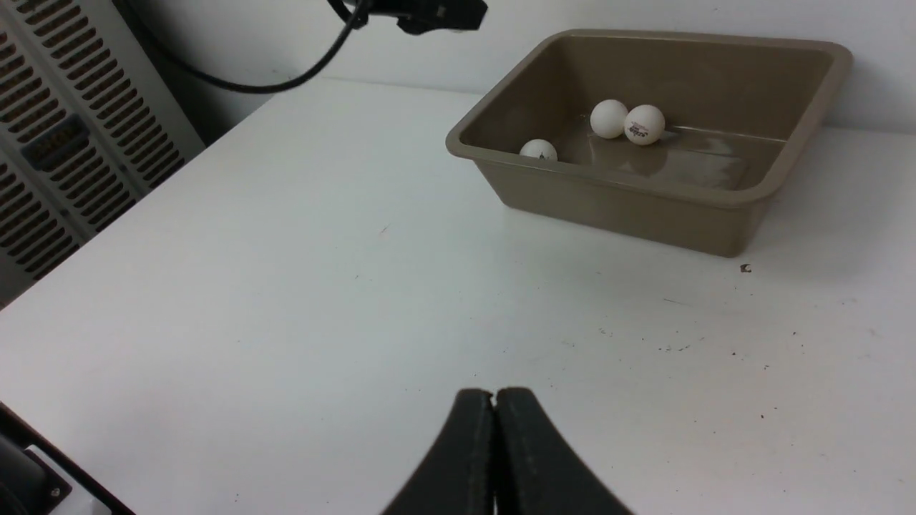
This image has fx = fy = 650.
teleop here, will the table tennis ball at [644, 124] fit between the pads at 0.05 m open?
yes
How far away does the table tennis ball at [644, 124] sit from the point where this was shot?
Roughly 0.658 m from the viewpoint.
